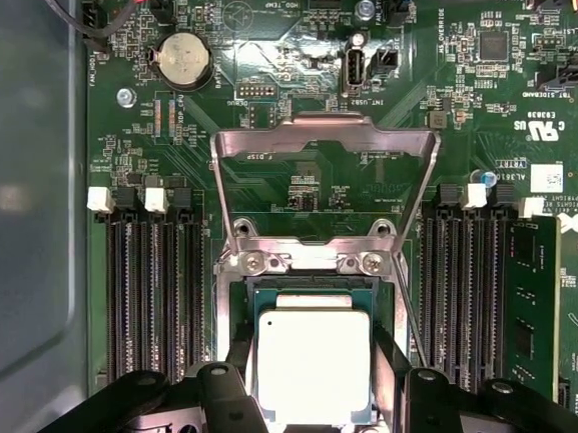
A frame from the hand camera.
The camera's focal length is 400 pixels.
Please work out how wide the round coin battery at (182, 59) is.
A. 2.3 centimetres
B. 5.0 centimetres
C. 1.1 centimetres

A

need distance the green memory module at (531, 303) to the round coin battery at (182, 59)
A. 27.6 centimetres
B. 15.6 centimetres
C. 8.9 centimetres
D. 48.5 centimetres

B

i need the depth for the green board at (302, 73)
A. 64.1 centimetres
B. 15.8 centimetres
C. 7.8 centimetres
D. 31.8 centimetres

B

